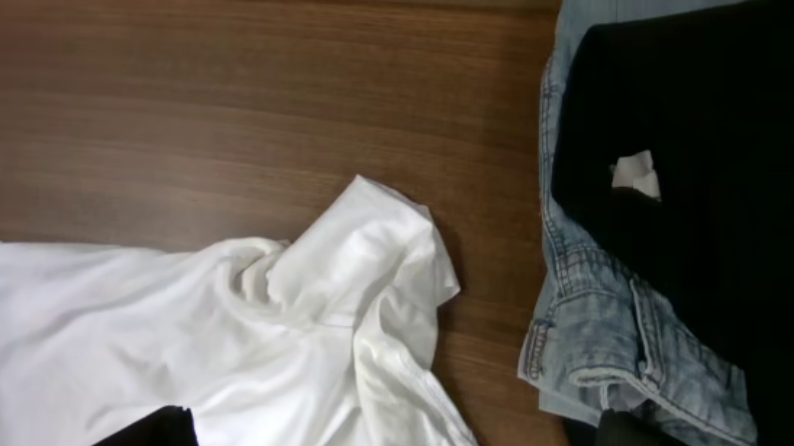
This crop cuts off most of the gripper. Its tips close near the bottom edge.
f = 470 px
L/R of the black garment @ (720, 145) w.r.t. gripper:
Right
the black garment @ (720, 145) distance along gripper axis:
5.7 in
